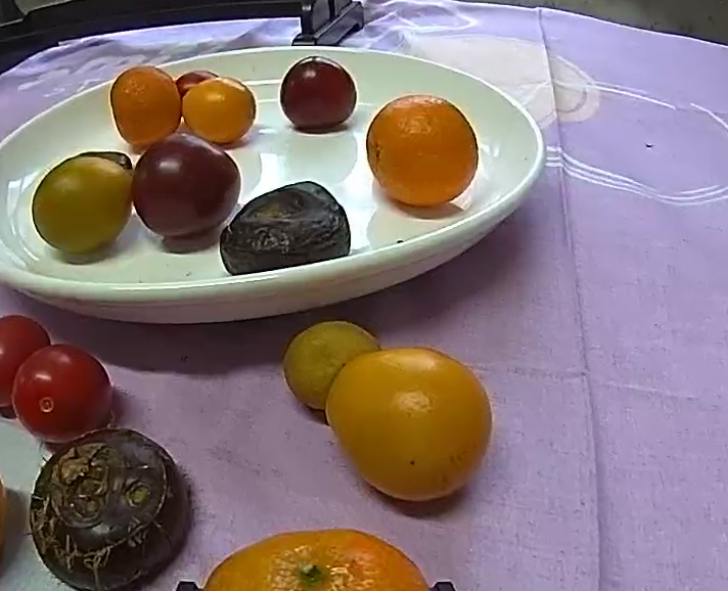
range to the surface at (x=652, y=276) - 227 mm.
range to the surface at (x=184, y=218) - 223 mm.
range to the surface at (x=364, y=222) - 249 mm.
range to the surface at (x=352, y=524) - 149 mm.
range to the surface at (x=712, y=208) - 267 mm.
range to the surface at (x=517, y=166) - 247 mm.
